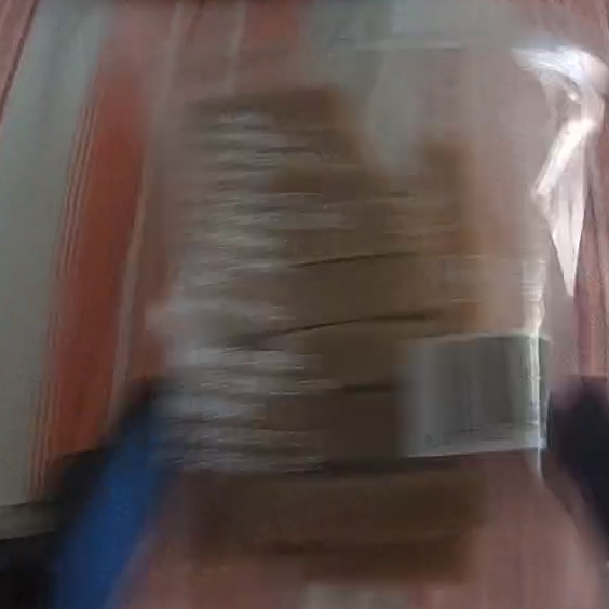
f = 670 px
- In this image, is the white barcode label at x=478, y=390 narrower than 1 cm? Return a boolean.
= false
- Camera distance of the white barcode label at x=478, y=390? Measure in centimetres. Digits only.
= 9.5
